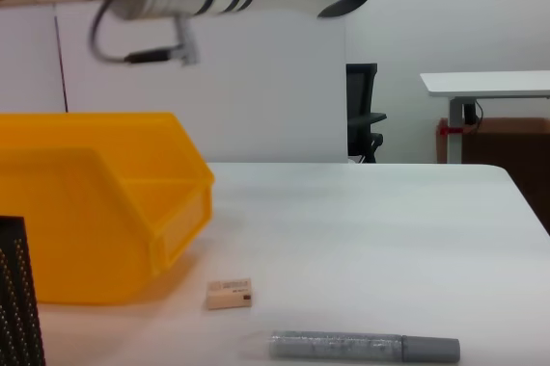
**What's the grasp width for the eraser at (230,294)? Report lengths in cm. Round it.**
Approx. 2 cm

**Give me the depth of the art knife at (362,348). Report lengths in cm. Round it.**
Approx. 34 cm

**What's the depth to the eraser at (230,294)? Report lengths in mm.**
Approx. 413 mm

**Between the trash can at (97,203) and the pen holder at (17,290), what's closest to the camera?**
The pen holder

